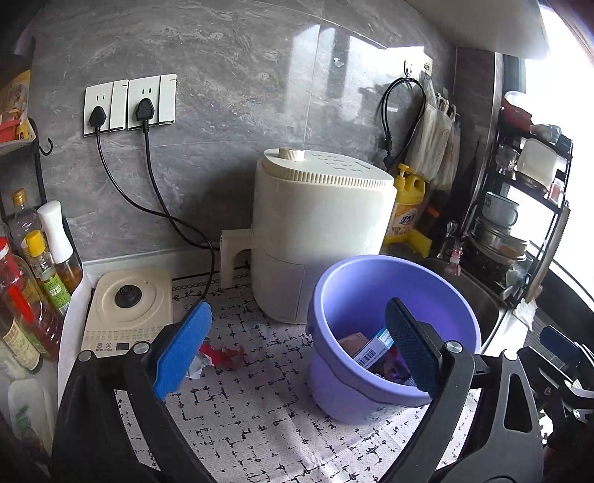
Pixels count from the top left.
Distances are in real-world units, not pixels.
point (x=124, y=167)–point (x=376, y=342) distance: 46.4 cm
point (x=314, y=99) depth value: 40.7 cm
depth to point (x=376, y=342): 22.3 cm
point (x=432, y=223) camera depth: 69.4 cm
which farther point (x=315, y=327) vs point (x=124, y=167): Point (x=124, y=167)
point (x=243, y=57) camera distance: 30.4 cm
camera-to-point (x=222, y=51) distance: 28.2 cm
